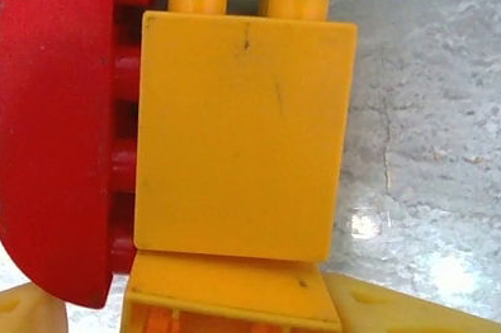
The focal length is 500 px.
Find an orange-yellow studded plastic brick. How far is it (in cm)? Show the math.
Position in the image: (245, 95)
Opposite edges: (237, 255), (250, 16)
Apparent size = √((250 − 237)² + (255 − 16)²) = 239 px
Actual size ≈ 3.8 cm
Depth = focal length × actual size ÷ apparent size = 500 × 3.8 ÷ 239 = 7.9 cm
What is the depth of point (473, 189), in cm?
10.8
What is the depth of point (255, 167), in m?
0.08
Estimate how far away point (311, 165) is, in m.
0.08
